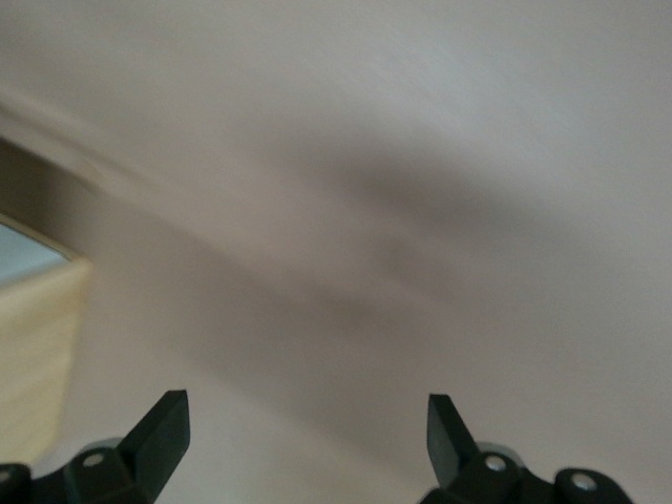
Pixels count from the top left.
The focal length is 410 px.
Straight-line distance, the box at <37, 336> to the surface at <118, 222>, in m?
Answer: 0.124
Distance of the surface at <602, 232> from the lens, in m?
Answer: 0.276
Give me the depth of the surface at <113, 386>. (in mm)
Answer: 418
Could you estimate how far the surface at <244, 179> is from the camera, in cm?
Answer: 31.9
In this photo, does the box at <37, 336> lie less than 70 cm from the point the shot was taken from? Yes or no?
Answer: yes
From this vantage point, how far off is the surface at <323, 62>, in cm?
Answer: 28.1
